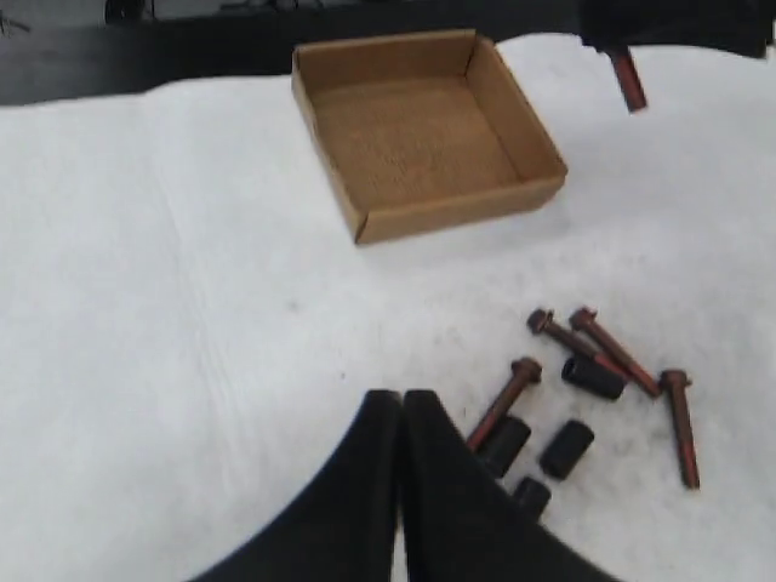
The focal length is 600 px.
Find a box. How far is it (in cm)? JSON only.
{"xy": [461, 212], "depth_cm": 40.2}
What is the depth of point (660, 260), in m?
0.450
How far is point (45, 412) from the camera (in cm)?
30.6
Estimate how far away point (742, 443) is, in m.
0.387
